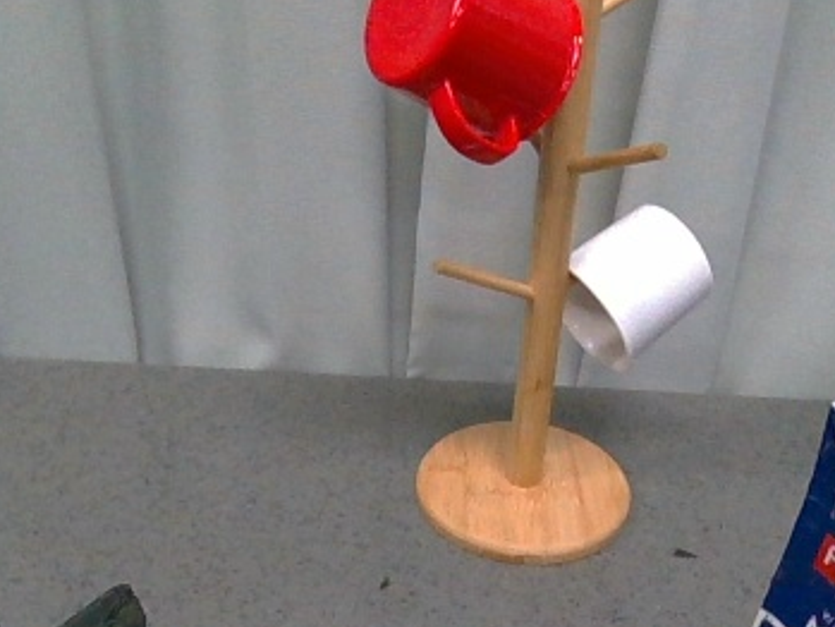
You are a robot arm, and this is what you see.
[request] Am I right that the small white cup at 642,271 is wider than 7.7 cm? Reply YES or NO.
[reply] NO
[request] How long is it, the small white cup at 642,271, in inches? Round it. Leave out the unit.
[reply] 3
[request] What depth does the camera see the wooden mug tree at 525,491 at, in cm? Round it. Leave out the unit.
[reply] 57
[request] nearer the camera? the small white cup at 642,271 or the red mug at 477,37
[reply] red mug
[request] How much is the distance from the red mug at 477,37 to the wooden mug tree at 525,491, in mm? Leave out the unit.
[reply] 271
